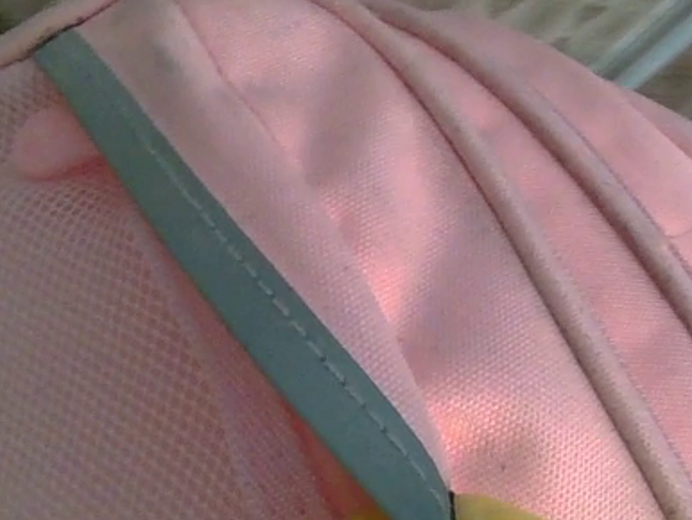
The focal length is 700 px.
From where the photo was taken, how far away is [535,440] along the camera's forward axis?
0.112m

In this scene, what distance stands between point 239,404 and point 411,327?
3.1cm

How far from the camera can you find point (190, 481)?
10.5 cm

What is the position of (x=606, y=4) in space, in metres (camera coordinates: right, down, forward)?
(0.273, -0.268, 0.707)

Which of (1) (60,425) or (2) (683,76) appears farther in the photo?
(2) (683,76)

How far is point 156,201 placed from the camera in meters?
0.097

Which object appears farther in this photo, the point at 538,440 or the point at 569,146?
the point at 569,146

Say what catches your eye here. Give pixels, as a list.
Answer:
- backpack (603,291)

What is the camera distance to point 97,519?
107mm

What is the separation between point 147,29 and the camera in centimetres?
11.5

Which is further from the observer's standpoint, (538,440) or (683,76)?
(683,76)

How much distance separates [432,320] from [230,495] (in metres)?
0.042

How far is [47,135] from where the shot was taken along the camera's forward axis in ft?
0.360

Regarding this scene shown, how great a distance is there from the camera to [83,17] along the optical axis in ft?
0.388

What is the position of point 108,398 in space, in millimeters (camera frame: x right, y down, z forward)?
(-35, 21, 108)

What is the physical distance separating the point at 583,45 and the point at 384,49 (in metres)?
0.721

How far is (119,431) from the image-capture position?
10.7 centimetres

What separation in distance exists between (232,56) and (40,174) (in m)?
0.035
